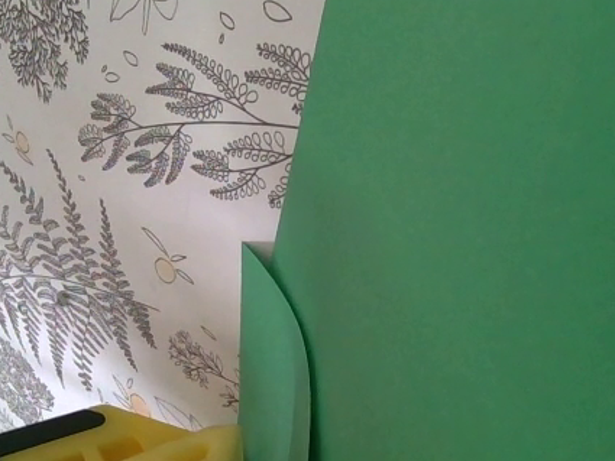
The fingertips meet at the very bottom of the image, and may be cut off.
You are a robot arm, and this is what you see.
Along the approach vector, what's the offset from the TCP to the green paper near (x=502, y=262)?
0.009 meters.
From the wrist camera, does the green paper near (x=502, y=262) show up left or right of the gripper?
a) right
b) left
a
The green paper near (x=502, y=262): does the gripper go up or down in its camera picture to point straight at it?
a) down
b) up
b
